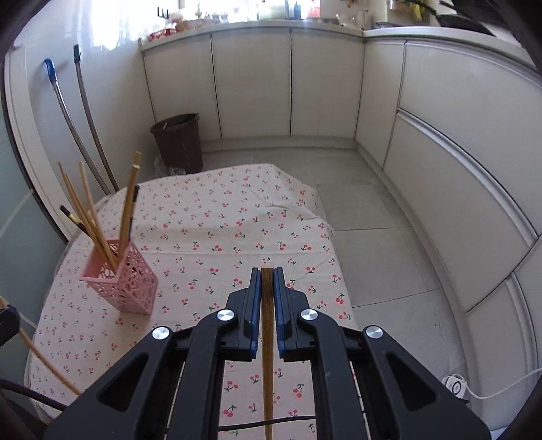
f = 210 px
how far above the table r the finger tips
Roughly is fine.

roughly 158 millimeters

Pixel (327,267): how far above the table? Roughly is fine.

roughly 0 millimeters

